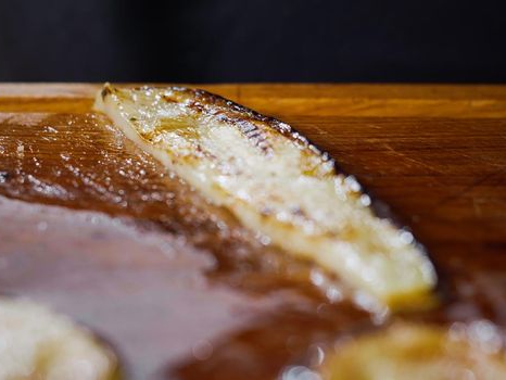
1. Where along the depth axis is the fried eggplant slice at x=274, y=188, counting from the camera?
Looks like 265 millimeters.
